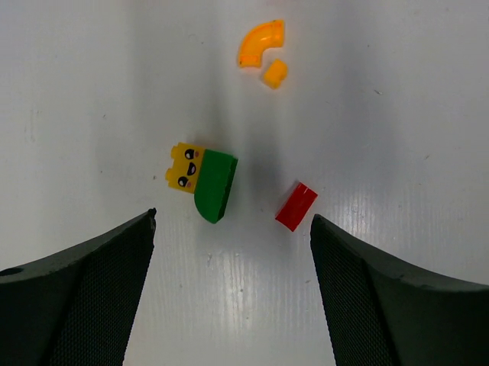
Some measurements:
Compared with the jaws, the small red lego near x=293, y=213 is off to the right.
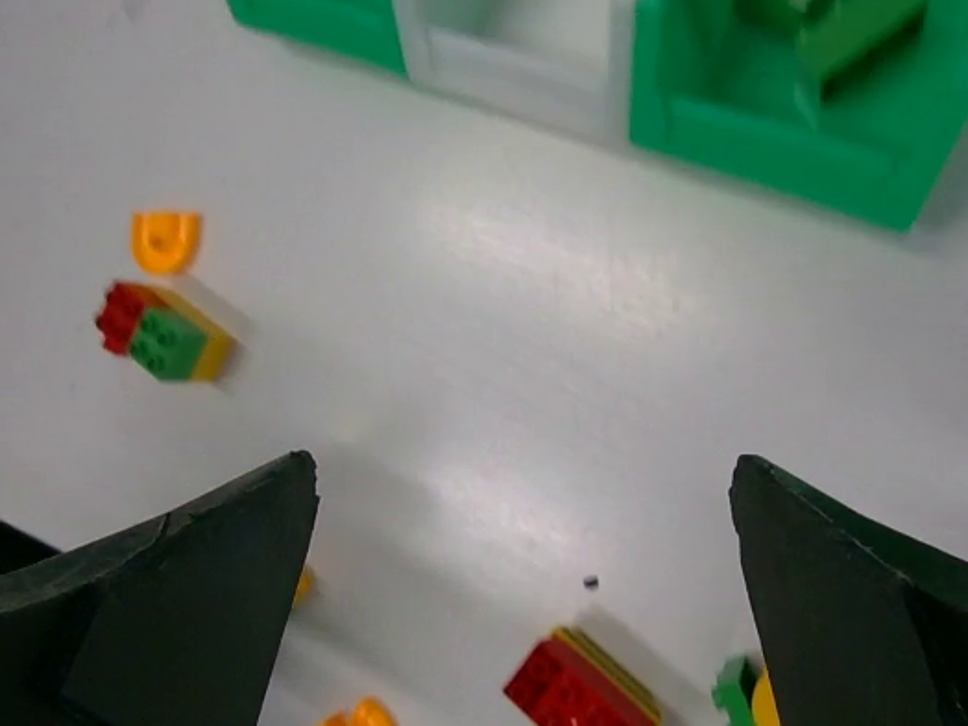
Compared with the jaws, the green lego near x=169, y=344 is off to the left.
